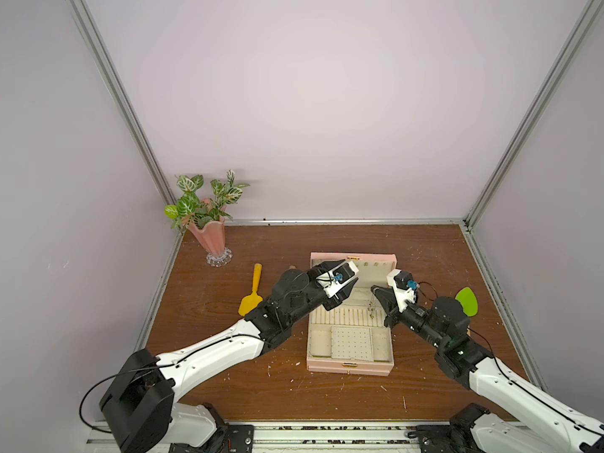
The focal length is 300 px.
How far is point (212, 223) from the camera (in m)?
0.949
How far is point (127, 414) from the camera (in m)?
0.436
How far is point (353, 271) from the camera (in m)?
0.620
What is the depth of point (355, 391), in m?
0.830
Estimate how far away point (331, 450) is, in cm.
74.4
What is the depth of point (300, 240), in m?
1.204
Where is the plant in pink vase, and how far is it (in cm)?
(199, 210), 96.6 cm
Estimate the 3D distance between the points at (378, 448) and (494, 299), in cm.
62.7
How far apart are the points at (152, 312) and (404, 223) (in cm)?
99.2
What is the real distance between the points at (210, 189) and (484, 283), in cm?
98.2
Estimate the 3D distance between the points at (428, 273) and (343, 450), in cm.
62.7
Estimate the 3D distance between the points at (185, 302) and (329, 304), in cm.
56.8
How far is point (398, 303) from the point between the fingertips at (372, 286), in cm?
10.4
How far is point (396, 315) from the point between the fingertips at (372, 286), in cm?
10.8
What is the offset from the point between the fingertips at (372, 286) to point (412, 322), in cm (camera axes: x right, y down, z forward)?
7.0, 6.8, -9.5
